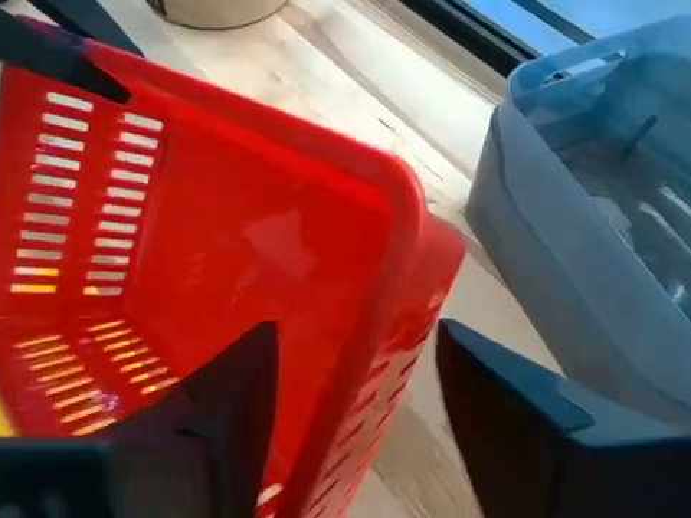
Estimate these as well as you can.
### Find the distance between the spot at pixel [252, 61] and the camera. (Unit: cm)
38.2

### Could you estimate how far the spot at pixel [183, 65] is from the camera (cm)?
37.4

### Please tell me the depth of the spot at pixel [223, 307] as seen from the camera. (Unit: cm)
17.4

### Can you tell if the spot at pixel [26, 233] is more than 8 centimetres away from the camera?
Yes.

